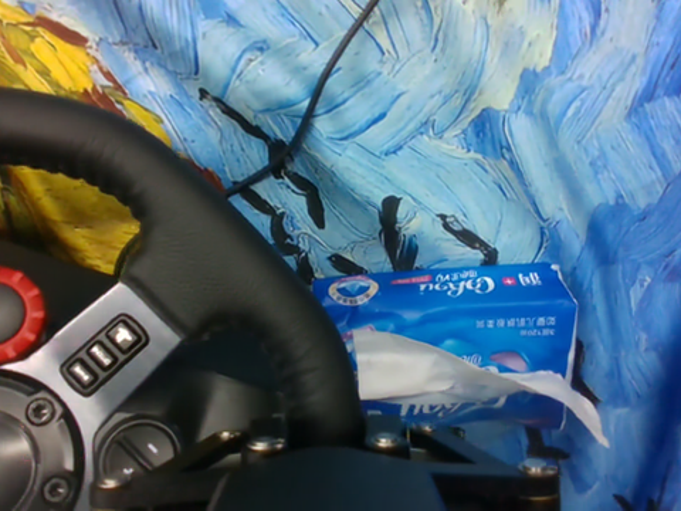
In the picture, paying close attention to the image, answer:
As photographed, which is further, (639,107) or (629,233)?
(629,233)

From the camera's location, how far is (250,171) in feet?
1.099

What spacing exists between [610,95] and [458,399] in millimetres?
173

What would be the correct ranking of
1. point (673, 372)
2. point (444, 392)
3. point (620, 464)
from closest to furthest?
point (444, 392) < point (673, 372) < point (620, 464)

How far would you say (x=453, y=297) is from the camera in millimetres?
341

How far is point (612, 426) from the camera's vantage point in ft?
1.437

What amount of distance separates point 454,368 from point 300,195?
12.1 centimetres

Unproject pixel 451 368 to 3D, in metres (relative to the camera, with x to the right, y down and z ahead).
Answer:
(0.057, 0.058, 0.330)

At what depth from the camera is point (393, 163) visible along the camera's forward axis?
0.331 meters

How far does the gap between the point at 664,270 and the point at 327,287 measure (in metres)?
0.194

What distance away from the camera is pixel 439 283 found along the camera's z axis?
0.353 metres

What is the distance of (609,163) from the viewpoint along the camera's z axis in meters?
0.336

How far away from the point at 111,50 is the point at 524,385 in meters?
0.258

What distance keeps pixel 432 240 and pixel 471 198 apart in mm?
32

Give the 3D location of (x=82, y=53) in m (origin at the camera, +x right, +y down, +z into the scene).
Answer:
(-0.121, -0.095, 0.301)

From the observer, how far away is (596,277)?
373 millimetres

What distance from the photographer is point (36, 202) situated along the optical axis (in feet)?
1.081

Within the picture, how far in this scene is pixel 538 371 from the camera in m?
0.351

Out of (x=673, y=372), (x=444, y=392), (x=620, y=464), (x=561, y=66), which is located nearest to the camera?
(x=561, y=66)

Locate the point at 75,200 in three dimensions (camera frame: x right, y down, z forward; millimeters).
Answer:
(-137, -28, 330)

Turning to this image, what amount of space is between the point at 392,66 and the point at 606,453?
314 millimetres
